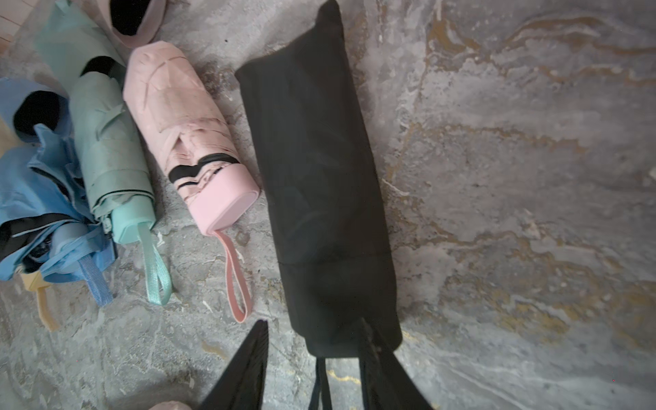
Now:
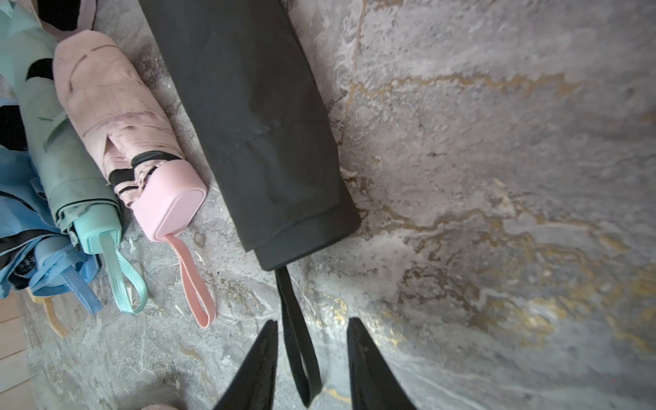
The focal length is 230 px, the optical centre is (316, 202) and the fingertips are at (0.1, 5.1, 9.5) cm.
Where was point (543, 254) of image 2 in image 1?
[561, 269]
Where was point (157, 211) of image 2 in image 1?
[217, 207]
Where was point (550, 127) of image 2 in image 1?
[568, 175]
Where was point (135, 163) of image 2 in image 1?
[203, 162]
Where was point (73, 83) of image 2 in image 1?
[151, 85]
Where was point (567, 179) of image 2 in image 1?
[579, 214]
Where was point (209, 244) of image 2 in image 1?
[253, 243]
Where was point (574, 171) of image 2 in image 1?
[584, 208]
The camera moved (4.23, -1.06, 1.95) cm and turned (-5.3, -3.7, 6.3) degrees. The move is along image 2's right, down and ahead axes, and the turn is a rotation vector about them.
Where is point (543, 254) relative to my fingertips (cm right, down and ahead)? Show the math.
In image 1: (561, 269)
Lens distortion: small
Without the rotation = (561, 269) rotated by (5.3, 3.7, -6.3) degrees = (595, 221)
Disparity in x = 595 − 543 = 52 px
Pixels from centre = 595 − 316 = 279 px
Depth = (focal length × move right − pixels from centre × move ahead) ÷ disparity = (230 × 4.23 − 279 × 1.95) ÷ 52 = (972.9 − 544.05) ÷ 52 = 428.85 ÷ 52 = 8.2 cm
Right of the camera ≈ 8.2 cm
Down from the camera ≈ 1.7 cm
Offset = (right, down, depth) − fingertips = (8.2, 1.7, 8.2) − (0.1, 5.1, 9.5) = (8.1, -3.4, -1.3) cm
Would closing now pinch that exact spot? no
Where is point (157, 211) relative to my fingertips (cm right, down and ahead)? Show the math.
In image 1: (217, 207)
Lens distortion: small
Without the rotation = (217, 207) rotated by (5.3, 3.7, -6.3) degrees = (234, 196)
Disparity in x = 234 − 157 = 77 px
Pixels from centre = 234 − 316 = -82 px
Depth = (focal length × move right − pixels from centre × move ahead) ÷ disparity = (230 × 4.23 − (-82) × 1.95) ÷ 77 = (972.9 − (-159.9)) ÷ 77 = 1132.8 ÷ 77 = 14.7 cm
Right of the camera = (x − centre x) × depth ÷ focal length = (157 − 316) × 14.7 ÷ 230 = -10.2 cm
Down from the camera = (y − centre y) × depth ÷ focal length = (211 − 202) × 14.7 ÷ 230 = 0.6 cm
Offset = (right, down, depth) − fingertips = (-10.2, 0.6, 14.7) − (0.1, 5.1, 9.5) = (-10.3, -4.5, 5.2) cm
Would closing now pinch that exact spot? no
